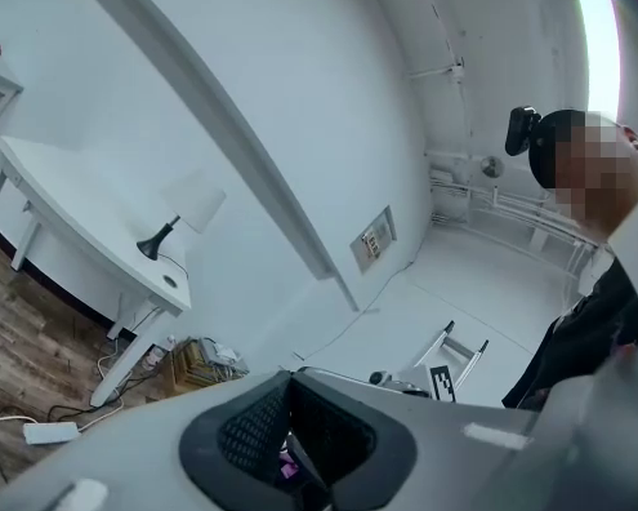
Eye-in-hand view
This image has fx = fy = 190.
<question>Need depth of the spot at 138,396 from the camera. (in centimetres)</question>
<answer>60.7 centimetres</answer>
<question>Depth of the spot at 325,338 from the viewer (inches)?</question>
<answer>77.6 inches</answer>
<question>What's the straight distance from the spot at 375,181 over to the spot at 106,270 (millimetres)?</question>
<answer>1695 millimetres</answer>
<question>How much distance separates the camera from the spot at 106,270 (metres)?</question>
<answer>0.354 metres</answer>
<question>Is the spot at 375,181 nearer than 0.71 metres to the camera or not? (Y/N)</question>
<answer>N</answer>
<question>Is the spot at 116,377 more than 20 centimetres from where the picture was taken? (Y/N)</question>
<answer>Y</answer>
